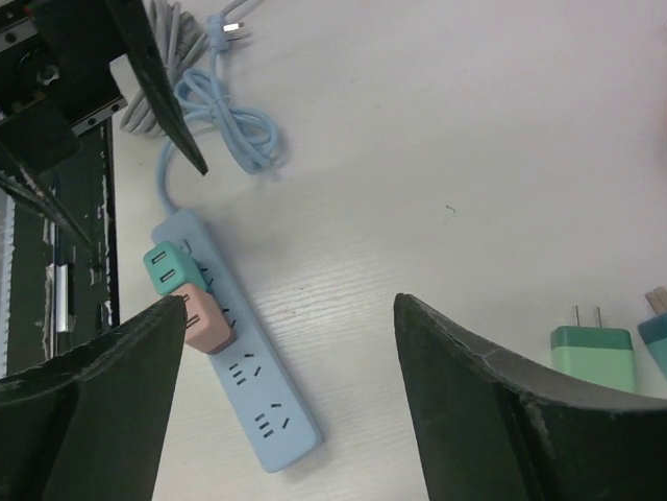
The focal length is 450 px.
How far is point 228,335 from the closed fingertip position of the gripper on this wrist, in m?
0.189

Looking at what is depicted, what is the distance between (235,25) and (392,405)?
421 millimetres

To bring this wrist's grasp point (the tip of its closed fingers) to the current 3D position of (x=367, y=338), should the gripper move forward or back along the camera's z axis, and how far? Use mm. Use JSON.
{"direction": "forward", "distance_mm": 199}

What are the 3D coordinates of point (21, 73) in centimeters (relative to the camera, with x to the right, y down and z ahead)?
(-18.8, -10.7, 25.4)

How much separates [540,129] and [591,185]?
0.061 m

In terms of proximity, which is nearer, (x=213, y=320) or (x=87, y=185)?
(x=213, y=320)

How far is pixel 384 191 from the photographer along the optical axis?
39.0 centimetres

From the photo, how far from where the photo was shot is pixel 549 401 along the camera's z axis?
0.215 ft

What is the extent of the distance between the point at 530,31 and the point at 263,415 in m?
0.402

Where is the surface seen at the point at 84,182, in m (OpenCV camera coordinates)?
(-0.268, -0.074, 0.462)

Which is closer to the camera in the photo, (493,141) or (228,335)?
(228,335)

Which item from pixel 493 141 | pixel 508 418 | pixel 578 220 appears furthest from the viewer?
pixel 493 141

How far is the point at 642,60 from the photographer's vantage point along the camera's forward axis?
15.30 inches

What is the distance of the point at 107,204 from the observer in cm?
44.7

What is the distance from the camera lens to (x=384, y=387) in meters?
0.332

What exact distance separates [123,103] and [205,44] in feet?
0.742

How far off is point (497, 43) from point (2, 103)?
15.79 inches

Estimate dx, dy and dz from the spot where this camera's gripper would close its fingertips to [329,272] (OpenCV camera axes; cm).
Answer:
(1.1, 0.1, 22.4)

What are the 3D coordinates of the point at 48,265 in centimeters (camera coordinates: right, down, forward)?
(-28.7, 1.5, 42.8)

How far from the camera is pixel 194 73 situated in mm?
467

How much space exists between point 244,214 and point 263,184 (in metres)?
0.034

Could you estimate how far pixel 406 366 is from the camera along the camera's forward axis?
13.5cm

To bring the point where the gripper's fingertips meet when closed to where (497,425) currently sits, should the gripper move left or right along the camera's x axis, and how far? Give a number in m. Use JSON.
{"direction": "right", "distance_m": 0.042}

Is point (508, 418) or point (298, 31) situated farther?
point (298, 31)

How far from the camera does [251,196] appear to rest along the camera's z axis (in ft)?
1.361

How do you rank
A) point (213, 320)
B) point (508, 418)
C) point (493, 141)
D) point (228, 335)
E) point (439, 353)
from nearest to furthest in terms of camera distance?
point (508, 418)
point (439, 353)
point (213, 320)
point (228, 335)
point (493, 141)

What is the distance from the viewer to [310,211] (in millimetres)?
398
